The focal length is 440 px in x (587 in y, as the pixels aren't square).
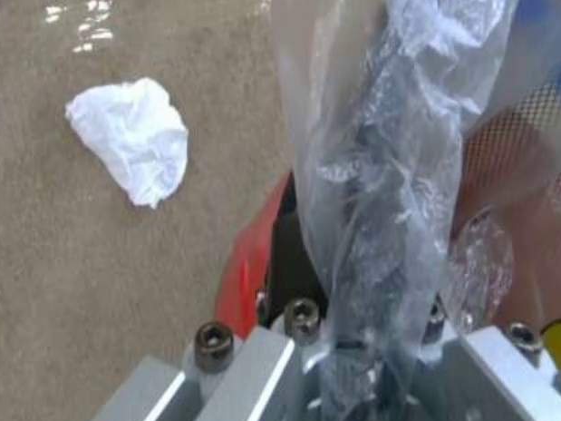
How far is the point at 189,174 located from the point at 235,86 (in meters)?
0.098

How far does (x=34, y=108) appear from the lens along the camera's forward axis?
0.427 m

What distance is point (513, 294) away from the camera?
23.9cm

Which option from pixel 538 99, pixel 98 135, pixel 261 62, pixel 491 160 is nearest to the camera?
pixel 538 99

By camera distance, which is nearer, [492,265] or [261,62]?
[492,265]

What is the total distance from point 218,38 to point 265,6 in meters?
0.074

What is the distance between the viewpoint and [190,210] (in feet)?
1.513

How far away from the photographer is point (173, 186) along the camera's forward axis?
454 millimetres

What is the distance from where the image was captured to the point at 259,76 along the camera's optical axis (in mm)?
524

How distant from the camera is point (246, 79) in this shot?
0.516 m

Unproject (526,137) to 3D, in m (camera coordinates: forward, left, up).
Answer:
(0.214, -0.121, 0.027)

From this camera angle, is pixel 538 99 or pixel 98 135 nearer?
pixel 538 99

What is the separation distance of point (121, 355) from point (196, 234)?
0.364 ft

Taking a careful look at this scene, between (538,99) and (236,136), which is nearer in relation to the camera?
(538,99)

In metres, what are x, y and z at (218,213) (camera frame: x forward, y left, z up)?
(0.472, 0.065, -0.003)

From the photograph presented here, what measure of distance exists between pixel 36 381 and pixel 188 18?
31.6cm

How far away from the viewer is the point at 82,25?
46.2 centimetres

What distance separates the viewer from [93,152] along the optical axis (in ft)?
1.436

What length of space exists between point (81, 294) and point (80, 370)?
0.050 metres

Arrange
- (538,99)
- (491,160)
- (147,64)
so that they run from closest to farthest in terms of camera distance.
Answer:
(538,99) → (491,160) → (147,64)

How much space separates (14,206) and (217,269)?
18.9cm

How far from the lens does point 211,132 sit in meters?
0.486

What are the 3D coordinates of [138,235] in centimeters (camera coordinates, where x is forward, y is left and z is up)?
(43.7, 13.8, -1.8)
